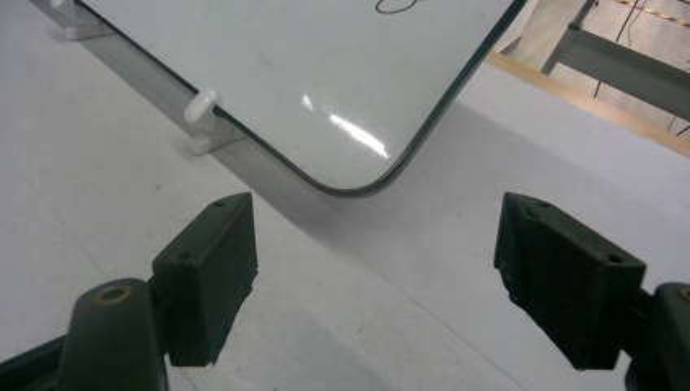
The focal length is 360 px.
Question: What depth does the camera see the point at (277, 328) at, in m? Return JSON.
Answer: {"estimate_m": 0.155}

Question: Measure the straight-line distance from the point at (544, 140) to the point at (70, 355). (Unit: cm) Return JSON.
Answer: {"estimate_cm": 33.0}

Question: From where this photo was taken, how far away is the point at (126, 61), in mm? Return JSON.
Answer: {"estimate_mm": 271}

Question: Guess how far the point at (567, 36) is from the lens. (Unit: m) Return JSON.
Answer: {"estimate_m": 1.448}

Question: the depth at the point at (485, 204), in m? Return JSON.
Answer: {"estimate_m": 0.232}

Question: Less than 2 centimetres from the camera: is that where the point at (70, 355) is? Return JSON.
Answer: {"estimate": false}

